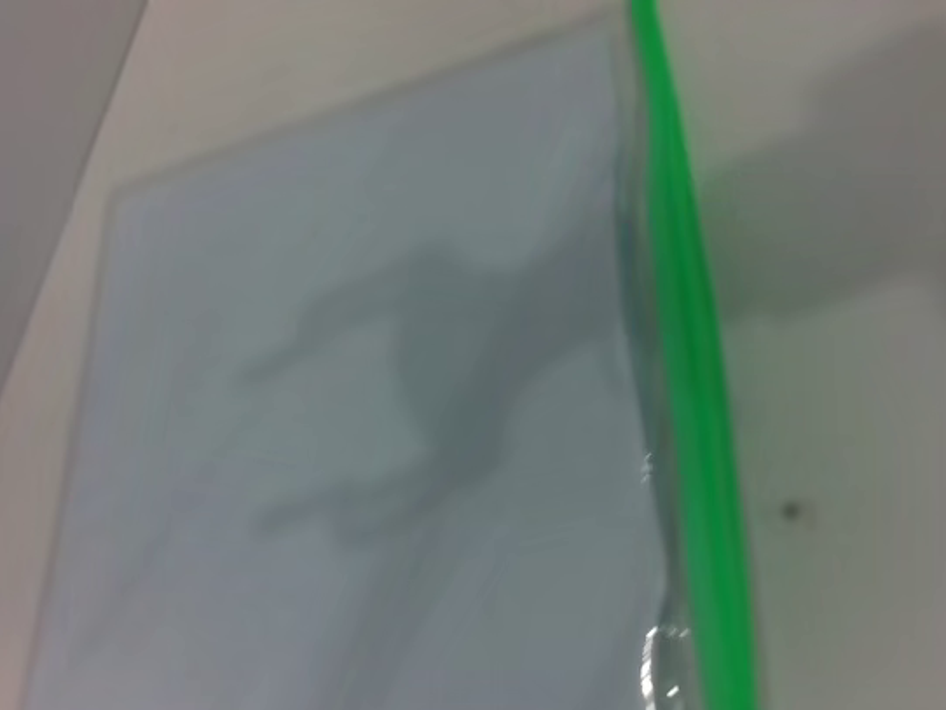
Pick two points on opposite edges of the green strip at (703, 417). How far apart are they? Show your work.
Actual span ≈ 1.5 cm
Edge pixels: (671, 422), (726, 415)
Apparent span = √((726 − 671)² + (422 − 415)²) = 55 px
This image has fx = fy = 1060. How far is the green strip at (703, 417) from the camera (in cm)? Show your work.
Depth = focal length × actual span ÷ apparent span = 1060 × 1.5 ÷ 55 = 28.9 cm
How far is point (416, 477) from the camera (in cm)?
32.6
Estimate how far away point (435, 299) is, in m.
0.36
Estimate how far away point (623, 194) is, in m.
0.34
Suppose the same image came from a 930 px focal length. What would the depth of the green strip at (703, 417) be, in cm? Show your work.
Depth = focal length × actual span ÷ apparent span = 930 × 1.5 ÷ 55 = 25.4 cm
